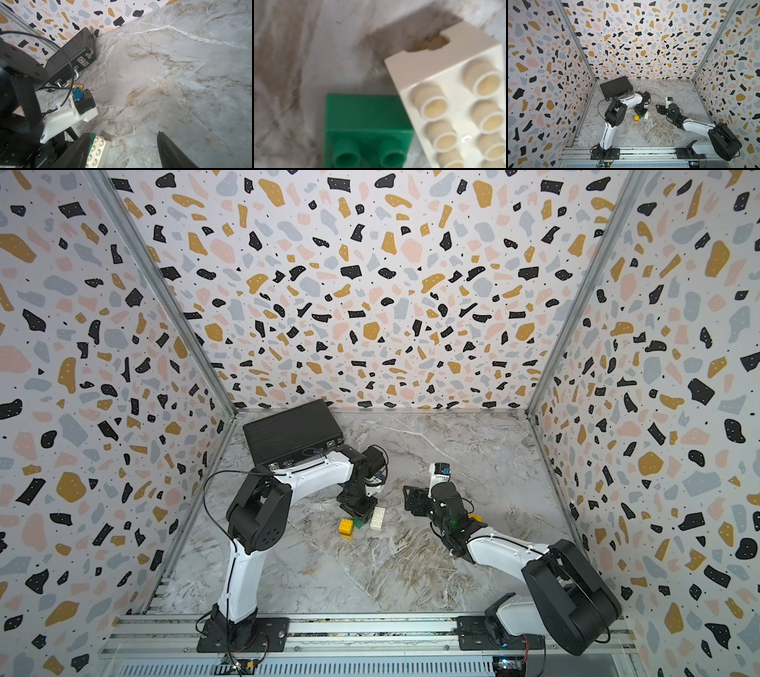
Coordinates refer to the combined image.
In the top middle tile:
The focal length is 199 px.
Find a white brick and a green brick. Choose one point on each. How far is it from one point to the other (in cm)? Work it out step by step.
White brick: at (458, 118), depth: about 6.8 cm
Green brick: at (361, 130), depth: about 6.9 cm
Offset in the image plane: about 3.4 cm
Depth offset = 6.9 - 6.8 = 0.1 cm
Total distance = sqrt(offset in the image plane^2 + depth offset^2) = sqrt(3.4^2 + 0.1^2) = 3.4 cm
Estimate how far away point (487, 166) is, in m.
0.083
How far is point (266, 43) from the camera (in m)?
0.069
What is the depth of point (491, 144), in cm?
7.4
